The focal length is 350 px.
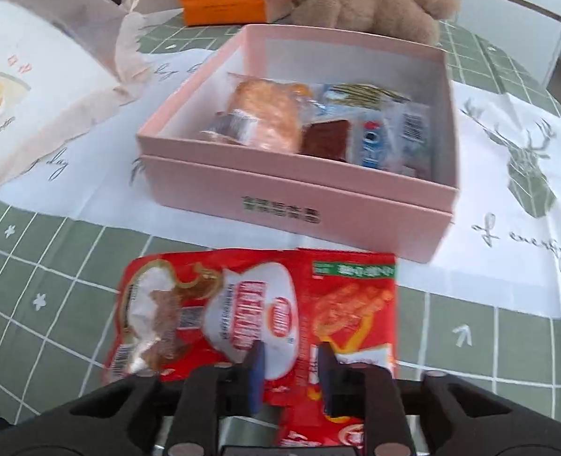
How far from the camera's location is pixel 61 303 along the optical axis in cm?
20.9

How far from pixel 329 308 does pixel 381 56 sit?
24.1 centimetres

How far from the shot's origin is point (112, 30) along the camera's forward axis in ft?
1.555

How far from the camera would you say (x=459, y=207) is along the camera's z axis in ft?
0.781

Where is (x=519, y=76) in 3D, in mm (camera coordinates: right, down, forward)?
(330, -225, 374)

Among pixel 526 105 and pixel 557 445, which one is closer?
pixel 557 445

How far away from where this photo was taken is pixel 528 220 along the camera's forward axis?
0.745ft

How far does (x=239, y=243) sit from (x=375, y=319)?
0.327ft

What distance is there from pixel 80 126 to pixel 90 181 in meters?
0.098

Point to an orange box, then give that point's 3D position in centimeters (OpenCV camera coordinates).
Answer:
[224,2], at (-8.5, -34.3, 44.5)

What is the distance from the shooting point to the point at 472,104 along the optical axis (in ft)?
1.054

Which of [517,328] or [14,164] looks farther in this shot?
[14,164]

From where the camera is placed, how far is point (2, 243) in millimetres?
249

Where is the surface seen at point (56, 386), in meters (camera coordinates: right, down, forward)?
(-0.144, 0.096, 0.173)

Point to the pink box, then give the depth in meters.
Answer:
(294, 157), 0.180 meters

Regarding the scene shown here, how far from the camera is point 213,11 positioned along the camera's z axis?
46.2 centimetres

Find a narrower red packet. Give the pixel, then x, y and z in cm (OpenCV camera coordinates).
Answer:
(351, 307), at (3.9, 4.3, 18.6)

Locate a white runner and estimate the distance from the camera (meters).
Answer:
[543,213], 0.229 meters

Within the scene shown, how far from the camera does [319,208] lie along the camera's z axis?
0.201m

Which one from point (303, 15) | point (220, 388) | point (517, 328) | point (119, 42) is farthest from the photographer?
point (119, 42)

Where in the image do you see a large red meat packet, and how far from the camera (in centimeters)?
[200,312], 18.4 centimeters

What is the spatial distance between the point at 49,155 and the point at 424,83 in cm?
38.9
